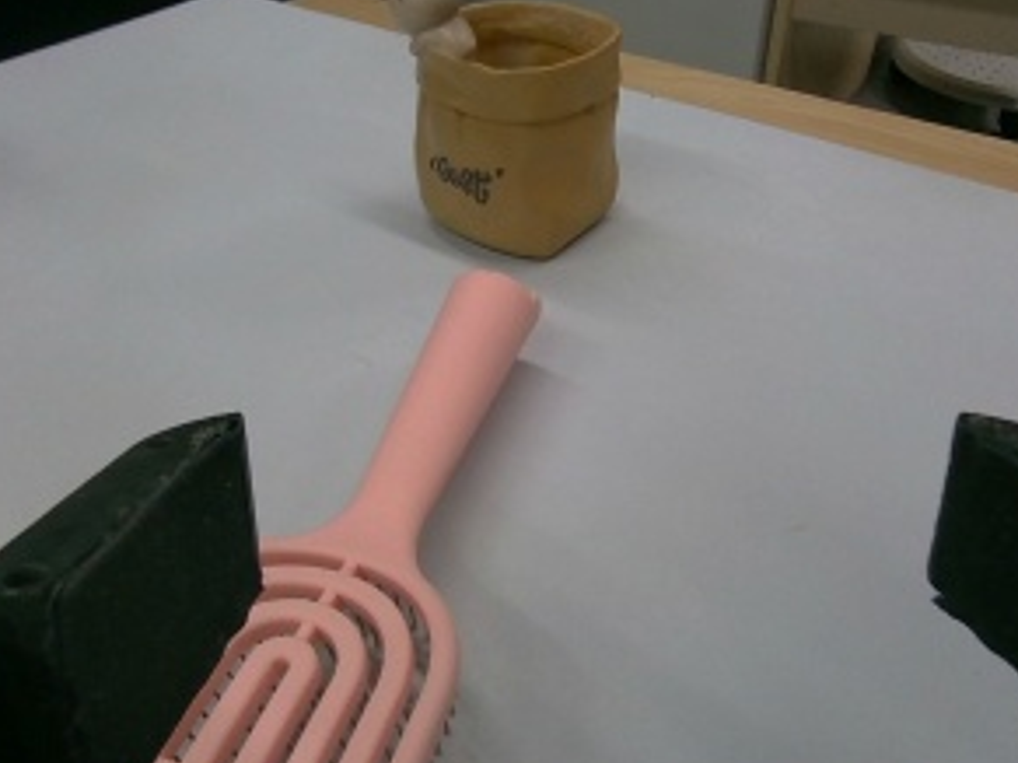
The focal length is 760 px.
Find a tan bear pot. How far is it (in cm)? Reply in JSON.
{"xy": [515, 103], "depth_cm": 26.2}
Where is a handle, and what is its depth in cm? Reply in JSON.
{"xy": [491, 309], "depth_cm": 23.3}
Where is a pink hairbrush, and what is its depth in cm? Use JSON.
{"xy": [316, 719], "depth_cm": 14.1}
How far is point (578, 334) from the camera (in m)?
0.271
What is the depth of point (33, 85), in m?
0.484
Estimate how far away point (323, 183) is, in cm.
36.5
